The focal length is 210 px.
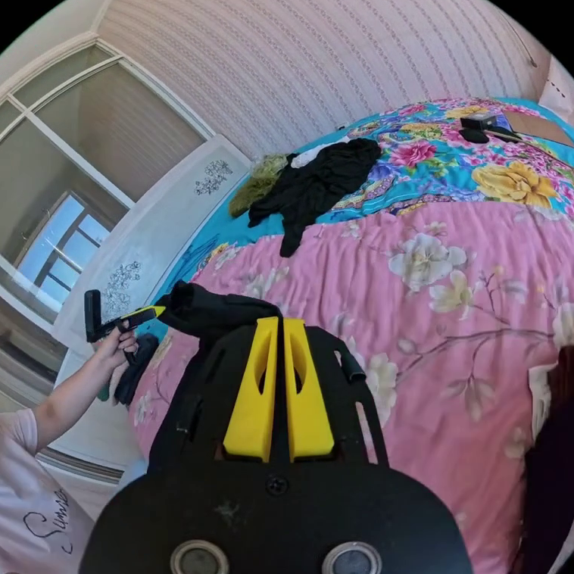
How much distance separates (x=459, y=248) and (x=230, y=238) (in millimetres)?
872

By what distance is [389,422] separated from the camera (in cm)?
20.0

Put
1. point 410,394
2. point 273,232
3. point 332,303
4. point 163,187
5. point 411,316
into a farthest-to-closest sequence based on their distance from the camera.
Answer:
point 163,187, point 273,232, point 332,303, point 411,316, point 410,394

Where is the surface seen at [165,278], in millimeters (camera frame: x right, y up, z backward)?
(-735, 71, -1165)

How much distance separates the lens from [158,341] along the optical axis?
767mm

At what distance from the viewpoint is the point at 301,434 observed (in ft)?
0.183

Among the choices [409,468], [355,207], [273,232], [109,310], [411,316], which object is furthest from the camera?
[109,310]

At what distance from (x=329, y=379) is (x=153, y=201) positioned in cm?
148.8

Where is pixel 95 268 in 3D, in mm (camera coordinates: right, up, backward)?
(-1075, 148, -908)

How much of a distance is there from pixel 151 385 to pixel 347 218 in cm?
77.3

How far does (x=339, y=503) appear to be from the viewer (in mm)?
32

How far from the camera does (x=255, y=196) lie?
104.3 centimetres

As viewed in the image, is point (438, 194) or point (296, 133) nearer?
point (438, 194)

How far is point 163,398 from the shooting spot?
482 millimetres

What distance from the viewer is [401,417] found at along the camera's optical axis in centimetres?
19.5

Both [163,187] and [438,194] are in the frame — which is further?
[163,187]

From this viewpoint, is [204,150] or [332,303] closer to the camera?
[332,303]

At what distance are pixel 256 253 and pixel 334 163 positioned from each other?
0.395 metres

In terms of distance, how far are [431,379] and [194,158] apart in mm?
1754

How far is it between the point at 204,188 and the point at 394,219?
53.89 inches

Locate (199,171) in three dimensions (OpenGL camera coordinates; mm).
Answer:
(-612, 849, -1348)

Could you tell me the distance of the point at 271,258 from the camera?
0.580 meters

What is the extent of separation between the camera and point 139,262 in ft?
3.498
